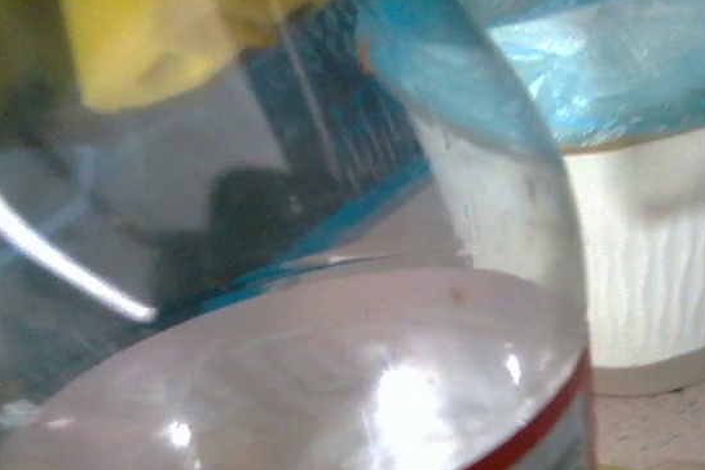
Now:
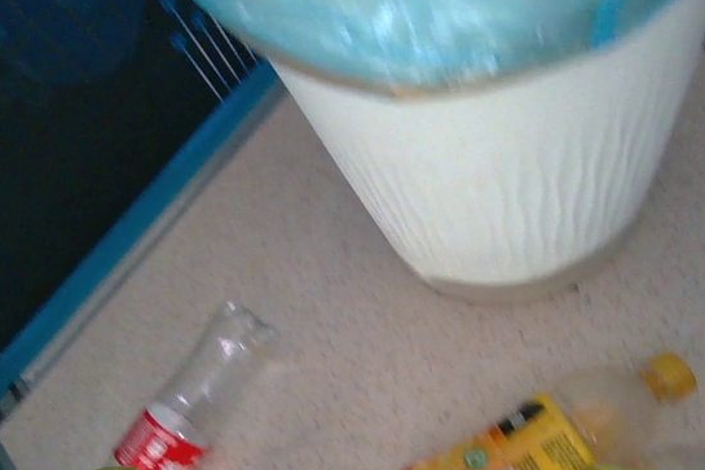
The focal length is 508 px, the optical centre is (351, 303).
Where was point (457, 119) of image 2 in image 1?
[574, 176]
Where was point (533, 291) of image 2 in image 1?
[633, 382]
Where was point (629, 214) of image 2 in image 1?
out of view
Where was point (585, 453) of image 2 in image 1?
out of view
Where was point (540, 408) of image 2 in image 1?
out of view
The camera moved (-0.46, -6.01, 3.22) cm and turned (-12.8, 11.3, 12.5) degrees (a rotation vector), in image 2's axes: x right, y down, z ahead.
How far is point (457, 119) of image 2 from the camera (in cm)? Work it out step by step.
Match in image 1: (574, 176)
Lens distortion: small
Corrected for the turn = (574, 176) rotated by (12.8, -11.3, -12.5) degrees = (432, 21)
Shift in y = 21 - 119 = -98 px
Pixels from centre = 21 - 303 = -282 px
Depth = (focal length · move down - pixels from centre · move ahead) / shift = (508 · (-6.01) - (-282) · 3.22) / (-98) = (-3053.08 - (-908.04)) / (-98) = -2145.04 / (-98) = 21.9 cm
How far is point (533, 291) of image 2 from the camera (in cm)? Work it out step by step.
Match in image 1: (633, 382)
Lens distortion: small
Corrected for the turn = (633, 382) rotated by (12.8, -11.3, -12.5) degrees = (512, 219)
Shift in y = 219 - 291 = -72 px
Pixels from centre = 219 - 303 = -84 px
Depth = (focal length · move down - pixels from centre · move ahead) / shift = (508 · (-6.01) - (-84) · 3.22) / (-72) = (-3053.08 - (-270.48)) / (-72) = -2782.6 / (-72) = 38.6 cm
